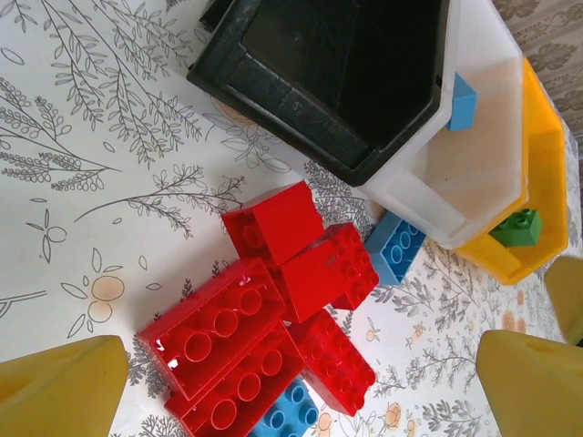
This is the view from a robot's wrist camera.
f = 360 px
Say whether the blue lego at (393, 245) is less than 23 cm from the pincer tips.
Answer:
yes
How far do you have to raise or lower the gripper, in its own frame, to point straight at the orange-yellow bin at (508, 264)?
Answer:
down 11.3 cm
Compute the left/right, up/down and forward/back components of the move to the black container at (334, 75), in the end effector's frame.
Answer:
right 2.7 cm, then up 5.3 cm, then forward 21.3 cm
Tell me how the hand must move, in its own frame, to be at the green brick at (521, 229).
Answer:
right 20.2 cm, then down 7.5 cm, then forward 21.2 cm
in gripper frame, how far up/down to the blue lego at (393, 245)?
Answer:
down 5.6 cm
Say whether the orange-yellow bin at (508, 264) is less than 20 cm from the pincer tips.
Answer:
no
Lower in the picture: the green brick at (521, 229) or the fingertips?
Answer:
the fingertips
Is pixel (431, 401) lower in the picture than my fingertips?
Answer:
yes
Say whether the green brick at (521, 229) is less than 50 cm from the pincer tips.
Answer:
yes
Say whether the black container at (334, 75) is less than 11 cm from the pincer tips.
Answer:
no
